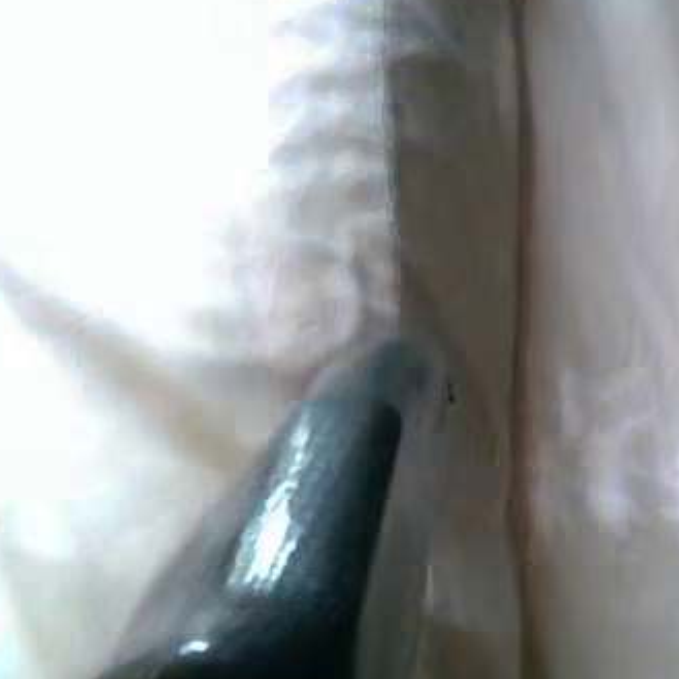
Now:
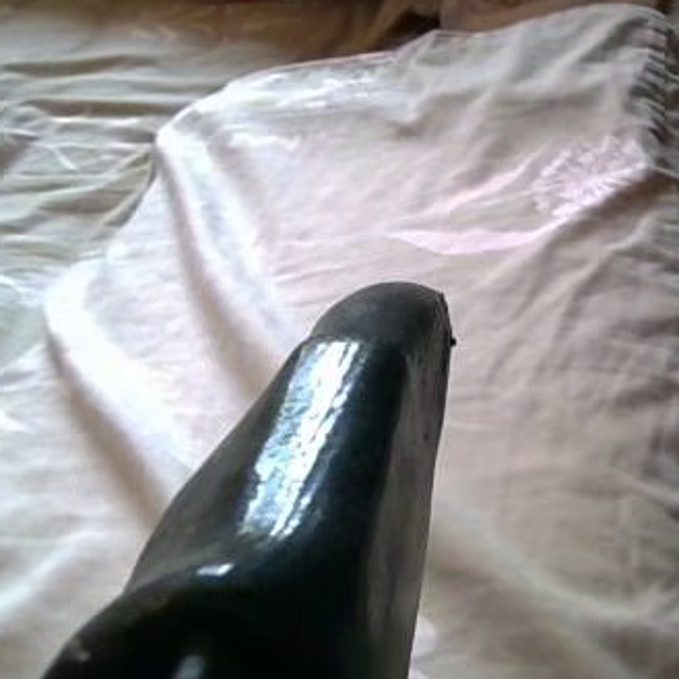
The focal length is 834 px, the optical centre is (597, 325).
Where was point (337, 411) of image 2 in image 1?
on the gripper
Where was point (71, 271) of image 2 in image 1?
out of view
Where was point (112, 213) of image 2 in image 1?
out of view
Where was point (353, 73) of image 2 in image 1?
out of view
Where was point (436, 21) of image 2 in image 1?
out of view
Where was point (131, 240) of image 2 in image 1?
out of view
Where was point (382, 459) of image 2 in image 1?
on the gripper
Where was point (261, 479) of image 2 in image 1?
on the gripper
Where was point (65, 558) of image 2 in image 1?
out of view
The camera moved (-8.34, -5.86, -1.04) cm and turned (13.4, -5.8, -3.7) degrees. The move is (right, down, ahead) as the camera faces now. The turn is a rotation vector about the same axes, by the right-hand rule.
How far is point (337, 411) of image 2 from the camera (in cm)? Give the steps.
In image 1: it moves with the camera, so can't triangulate
Estimated depth ≈ 6.6 cm
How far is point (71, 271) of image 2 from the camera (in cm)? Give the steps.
In image 1: out of view, so can't triangulate
Estimated depth ≈ 61.6 cm
